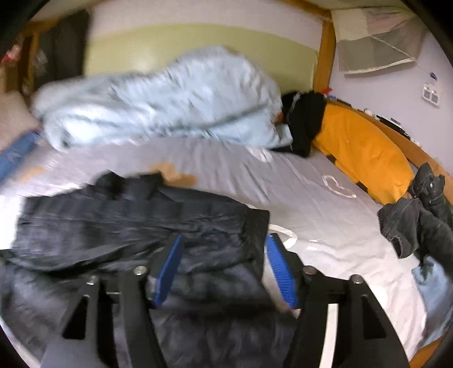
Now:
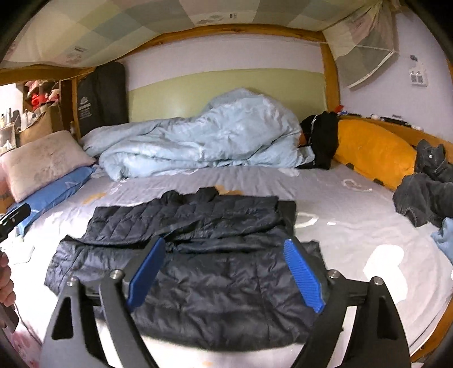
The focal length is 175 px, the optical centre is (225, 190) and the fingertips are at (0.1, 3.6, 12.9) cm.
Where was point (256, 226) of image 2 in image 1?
[211, 263]
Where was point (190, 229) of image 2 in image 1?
[115, 258]
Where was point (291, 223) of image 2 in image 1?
[261, 250]
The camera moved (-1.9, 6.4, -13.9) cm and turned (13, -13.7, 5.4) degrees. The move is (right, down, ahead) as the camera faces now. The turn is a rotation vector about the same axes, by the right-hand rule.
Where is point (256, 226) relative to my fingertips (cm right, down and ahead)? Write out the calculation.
Same point in image 1: (211, 263)
Lens distortion: small
With the camera's turn undone = (211, 263) rotated by (-13, 13.7, -5.4) degrees = (264, 316)
Shift in y = 316 - 226 = 90 px
Pixels from centre = 316 - 190 = 126 px
Depth = (focal length * move down - pixels from centre * move ahead) / shift = (175 * 6.4 - 126 * (-13.9)) / 90 = (1120 - (-1751.4)) / 90 = 2871.4 / 90 = 31.9 cm
Right of the camera ~ 5.8 cm
Down from the camera ~ 6.7 cm
Offset = (right, down, depth) - fingertips = (5.8, 6.7, 31.9) - (0.1, 3.6, 12.9) = (5.7, 3.1, 19.0) cm
Between the fingers? no
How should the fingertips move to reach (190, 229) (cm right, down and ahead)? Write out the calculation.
Same point in image 1: (115, 258)
Lens distortion: too large to triangulate
Estimated depth ~ 32.5 cm
Right of the camera ~ -6.6 cm
Down from the camera ~ 7.5 cm
Offset = (right, down, depth) - fingertips = (-6.6, 7.5, 32.5) - (0.1, 3.6, 12.9) = (-6.7, 3.9, 19.6) cm
Between the fingers? no
